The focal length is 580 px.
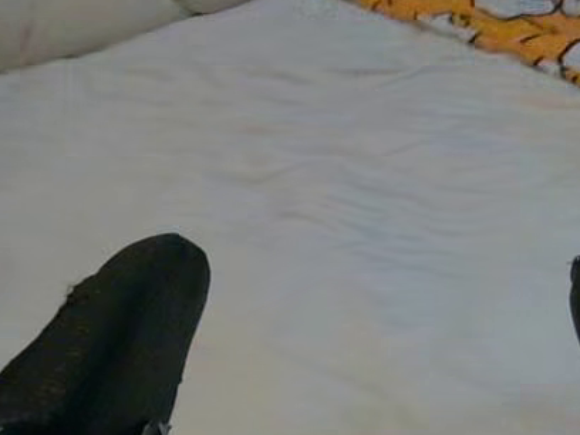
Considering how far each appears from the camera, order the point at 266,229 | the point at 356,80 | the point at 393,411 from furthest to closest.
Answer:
the point at 356,80 > the point at 266,229 > the point at 393,411

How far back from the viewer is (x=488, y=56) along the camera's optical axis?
691 mm

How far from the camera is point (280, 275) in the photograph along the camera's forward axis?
441 mm

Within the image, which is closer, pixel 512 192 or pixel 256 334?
pixel 256 334

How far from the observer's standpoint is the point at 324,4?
99.6 centimetres

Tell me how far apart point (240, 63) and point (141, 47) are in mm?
231

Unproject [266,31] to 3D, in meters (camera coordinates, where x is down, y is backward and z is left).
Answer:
(-0.292, -0.932, 0.036)

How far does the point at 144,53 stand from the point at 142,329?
3.097ft

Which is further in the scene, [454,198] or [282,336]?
[454,198]

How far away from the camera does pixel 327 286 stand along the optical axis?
0.419m

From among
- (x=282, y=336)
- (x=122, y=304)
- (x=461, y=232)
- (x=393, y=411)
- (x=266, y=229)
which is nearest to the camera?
(x=122, y=304)

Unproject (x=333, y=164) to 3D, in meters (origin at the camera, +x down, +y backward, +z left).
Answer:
(-0.051, -0.564, -0.042)

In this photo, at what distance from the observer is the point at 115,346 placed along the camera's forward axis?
0.226 feet

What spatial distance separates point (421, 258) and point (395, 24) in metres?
0.523

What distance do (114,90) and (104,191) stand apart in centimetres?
29.2

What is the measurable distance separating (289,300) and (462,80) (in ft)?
1.239

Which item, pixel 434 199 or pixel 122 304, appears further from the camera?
pixel 434 199

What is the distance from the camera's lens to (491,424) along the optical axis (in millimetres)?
303

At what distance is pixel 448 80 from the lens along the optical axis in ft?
2.171

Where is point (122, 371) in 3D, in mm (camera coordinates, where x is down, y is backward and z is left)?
(18, -70, 19)

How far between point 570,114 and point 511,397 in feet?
1.104

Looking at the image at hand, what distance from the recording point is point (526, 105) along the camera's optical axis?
0.576 m

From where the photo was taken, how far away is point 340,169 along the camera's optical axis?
55.4cm
